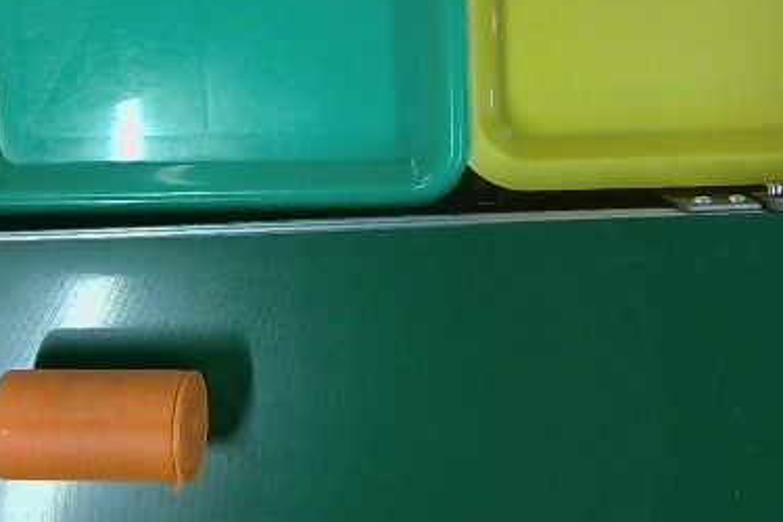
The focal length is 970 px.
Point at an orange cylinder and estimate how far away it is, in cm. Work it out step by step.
Location: (55, 424)
Edges: (96, 370), (96, 479)
Span in pixels = 479 - 370 = 109 px
Actual span ≈ 4.5 cm
Depth = focal length × actual span / span in pixels = 970 × 4.5 / 109 = 40.0 cm
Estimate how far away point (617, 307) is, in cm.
41.7
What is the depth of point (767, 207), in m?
0.41
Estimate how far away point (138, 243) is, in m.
0.42
